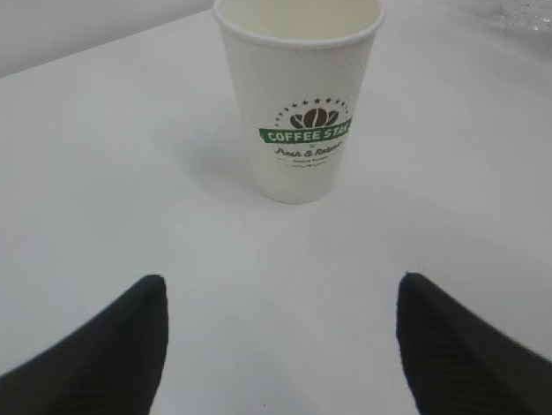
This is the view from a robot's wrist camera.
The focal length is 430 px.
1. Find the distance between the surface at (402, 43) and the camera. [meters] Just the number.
0.436
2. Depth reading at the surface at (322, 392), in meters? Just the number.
0.197
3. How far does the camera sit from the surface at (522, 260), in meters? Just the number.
0.247
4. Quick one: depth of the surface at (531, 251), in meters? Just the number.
0.252
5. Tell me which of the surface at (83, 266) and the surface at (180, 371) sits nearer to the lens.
surface at (180, 371)
